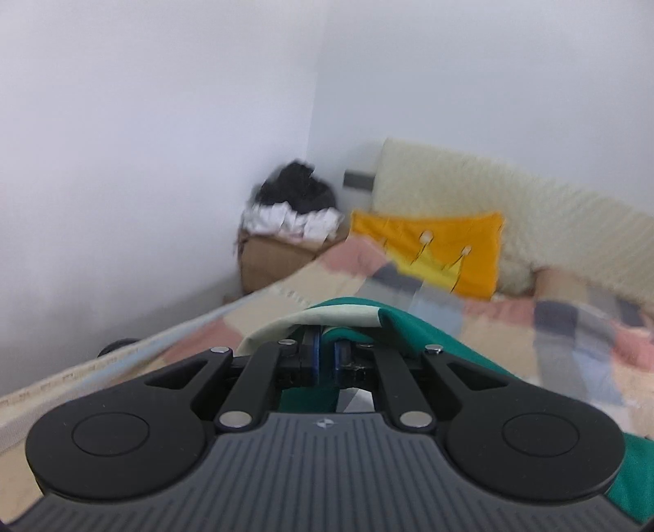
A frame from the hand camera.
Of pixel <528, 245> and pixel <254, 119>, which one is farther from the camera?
pixel <254, 119>

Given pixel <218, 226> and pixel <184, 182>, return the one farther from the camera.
pixel <218, 226>

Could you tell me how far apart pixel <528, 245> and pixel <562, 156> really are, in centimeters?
44.4

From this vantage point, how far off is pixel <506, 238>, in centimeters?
116.8

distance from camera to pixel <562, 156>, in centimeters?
102.4

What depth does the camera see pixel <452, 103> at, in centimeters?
124.6

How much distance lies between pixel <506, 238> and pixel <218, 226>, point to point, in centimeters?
126.2

